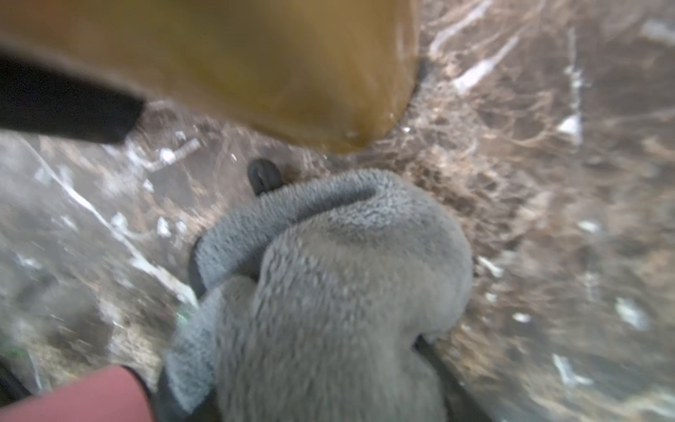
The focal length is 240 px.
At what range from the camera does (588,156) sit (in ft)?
0.25

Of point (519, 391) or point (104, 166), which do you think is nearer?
point (519, 391)

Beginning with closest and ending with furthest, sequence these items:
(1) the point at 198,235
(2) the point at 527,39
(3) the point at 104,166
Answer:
(2) the point at 527,39 < (1) the point at 198,235 < (3) the point at 104,166

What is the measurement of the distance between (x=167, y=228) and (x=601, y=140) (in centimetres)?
19.5

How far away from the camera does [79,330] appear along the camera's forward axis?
0.17 metres

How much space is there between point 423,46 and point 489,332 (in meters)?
0.10

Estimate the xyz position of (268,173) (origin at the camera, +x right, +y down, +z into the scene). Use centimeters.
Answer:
(-3.1, -1.6, 10.8)

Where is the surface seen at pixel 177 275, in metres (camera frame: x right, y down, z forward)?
(-0.093, 0.036, 0.137)

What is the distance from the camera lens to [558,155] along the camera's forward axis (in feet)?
0.26

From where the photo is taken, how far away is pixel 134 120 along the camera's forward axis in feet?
0.44

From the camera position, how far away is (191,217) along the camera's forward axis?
0.428 ft

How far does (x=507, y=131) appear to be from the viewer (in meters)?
0.08

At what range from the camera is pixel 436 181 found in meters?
0.09

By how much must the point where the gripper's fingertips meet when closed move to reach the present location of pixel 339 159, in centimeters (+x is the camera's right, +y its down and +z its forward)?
(0.1, -7.1, 0.7)

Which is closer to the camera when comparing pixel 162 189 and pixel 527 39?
pixel 527 39

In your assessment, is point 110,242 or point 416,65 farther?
point 110,242

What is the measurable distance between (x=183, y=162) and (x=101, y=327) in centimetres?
13.3

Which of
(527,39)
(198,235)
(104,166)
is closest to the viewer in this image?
(527,39)

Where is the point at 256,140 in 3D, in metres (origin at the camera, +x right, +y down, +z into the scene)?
(-0.038, -0.031, 0.114)

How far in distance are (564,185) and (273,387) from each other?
10.4 cm

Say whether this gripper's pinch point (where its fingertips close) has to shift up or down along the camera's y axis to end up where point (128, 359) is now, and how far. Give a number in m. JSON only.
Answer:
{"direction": "down", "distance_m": 0.043}

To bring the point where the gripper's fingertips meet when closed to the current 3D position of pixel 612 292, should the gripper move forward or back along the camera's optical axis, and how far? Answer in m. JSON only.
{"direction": "back", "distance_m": 0.018}

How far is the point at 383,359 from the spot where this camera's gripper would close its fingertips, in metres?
0.04

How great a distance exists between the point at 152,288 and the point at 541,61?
21.4 cm

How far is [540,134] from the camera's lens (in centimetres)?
8.0

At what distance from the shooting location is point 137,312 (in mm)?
151

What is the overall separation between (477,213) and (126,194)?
0.630ft
